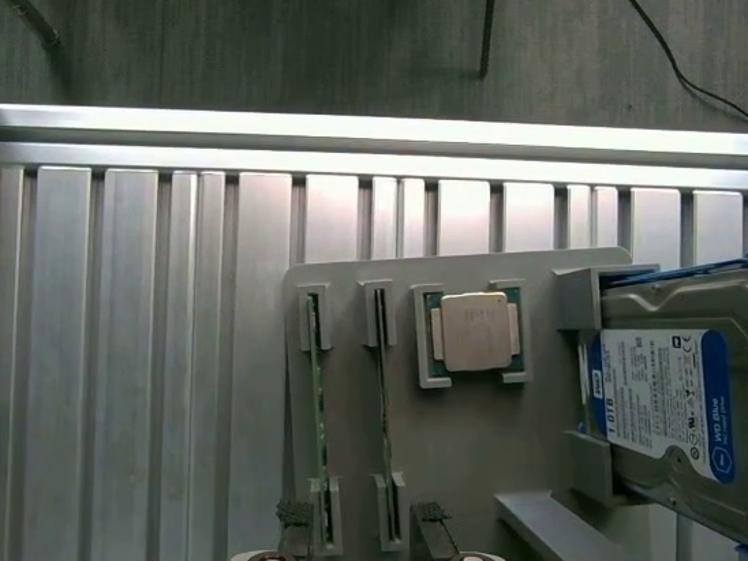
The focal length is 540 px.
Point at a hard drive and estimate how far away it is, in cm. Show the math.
Location: (681, 355)
Edge pixels: (678, 273), (678, 511)
Apparent span = 511 - 273 = 238 px
Actual span ≈ 10.3 cm
Distance from the camera = focal length · actual span / apparent span = 540 · 10.3 / 238 = 23.4 cm
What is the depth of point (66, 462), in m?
0.31
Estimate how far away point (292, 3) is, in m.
1.19
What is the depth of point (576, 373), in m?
0.32
